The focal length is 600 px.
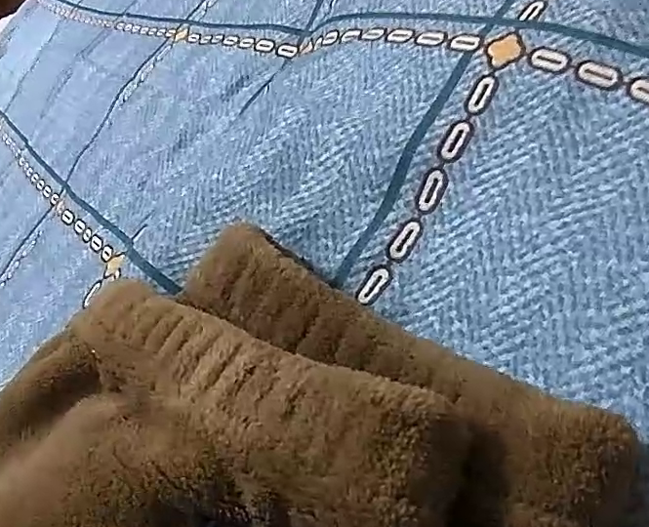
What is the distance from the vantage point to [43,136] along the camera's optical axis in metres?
0.404

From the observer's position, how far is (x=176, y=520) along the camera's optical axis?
4.29 inches

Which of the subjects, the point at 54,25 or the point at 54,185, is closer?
the point at 54,185

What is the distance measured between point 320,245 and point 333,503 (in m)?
0.115

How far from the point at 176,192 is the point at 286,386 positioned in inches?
6.68

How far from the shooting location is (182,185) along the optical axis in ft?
0.856

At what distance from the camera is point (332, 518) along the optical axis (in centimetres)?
9.5

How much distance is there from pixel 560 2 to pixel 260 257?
5.09 inches

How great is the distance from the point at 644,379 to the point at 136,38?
39.2 centimetres

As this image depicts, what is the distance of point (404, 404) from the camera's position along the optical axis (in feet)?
0.327

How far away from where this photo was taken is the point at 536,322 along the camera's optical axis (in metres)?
0.140

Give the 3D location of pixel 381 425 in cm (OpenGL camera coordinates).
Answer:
(1.0, -2.7, -9.8)

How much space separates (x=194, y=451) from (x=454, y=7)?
0.181 metres

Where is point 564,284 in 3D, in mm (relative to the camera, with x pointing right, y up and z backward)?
(59, -3, -139)

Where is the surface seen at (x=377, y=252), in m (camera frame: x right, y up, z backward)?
(0.016, 0.004, -0.186)

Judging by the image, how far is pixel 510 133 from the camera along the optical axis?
0.563 feet

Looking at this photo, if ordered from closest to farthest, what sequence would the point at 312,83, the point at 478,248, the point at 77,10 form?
the point at 478,248 → the point at 312,83 → the point at 77,10

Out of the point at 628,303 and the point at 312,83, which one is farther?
the point at 312,83

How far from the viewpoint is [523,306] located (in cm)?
14.5

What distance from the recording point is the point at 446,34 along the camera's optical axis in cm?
20.4

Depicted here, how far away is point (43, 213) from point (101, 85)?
10.4 cm

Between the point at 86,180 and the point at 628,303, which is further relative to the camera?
the point at 86,180

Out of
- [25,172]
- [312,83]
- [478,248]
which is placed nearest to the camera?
[478,248]
